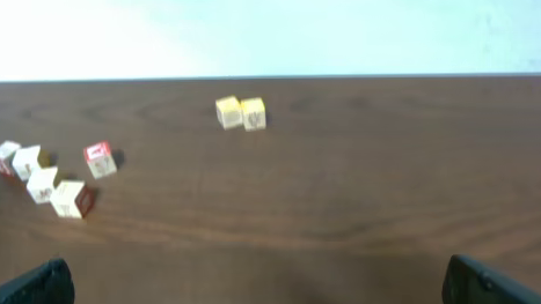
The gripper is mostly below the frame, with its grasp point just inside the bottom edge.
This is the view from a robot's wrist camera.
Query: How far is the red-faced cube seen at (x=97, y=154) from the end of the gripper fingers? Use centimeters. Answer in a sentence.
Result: From the end effector fingertips to the red-faced cube seen at (x=97, y=154) it is 40.9 cm.
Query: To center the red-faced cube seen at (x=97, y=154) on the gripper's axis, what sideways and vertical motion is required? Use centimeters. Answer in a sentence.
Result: Aligning the claw with the red-faced cube seen at (x=97, y=154) in the end effector's frame takes 18.9 cm left and 12.1 cm down.
